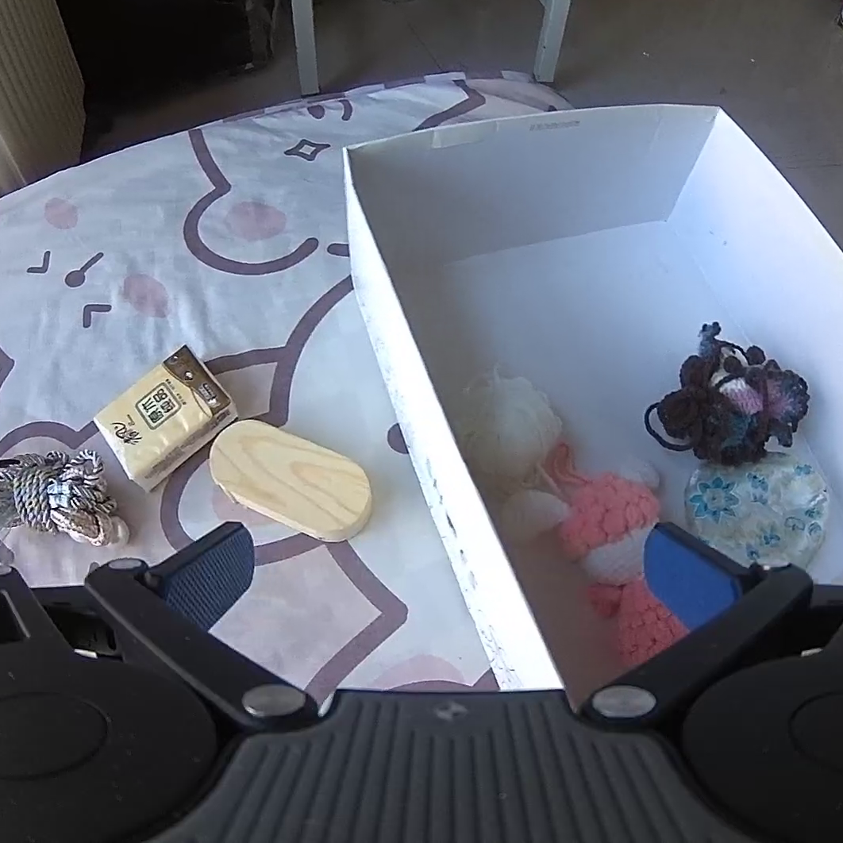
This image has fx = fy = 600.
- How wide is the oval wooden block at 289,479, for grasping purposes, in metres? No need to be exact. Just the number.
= 0.05
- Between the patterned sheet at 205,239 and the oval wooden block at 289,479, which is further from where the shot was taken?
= patterned sheet
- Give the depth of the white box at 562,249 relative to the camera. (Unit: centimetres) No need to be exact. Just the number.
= 41
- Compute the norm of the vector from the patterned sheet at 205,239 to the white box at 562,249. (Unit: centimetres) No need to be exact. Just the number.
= 26
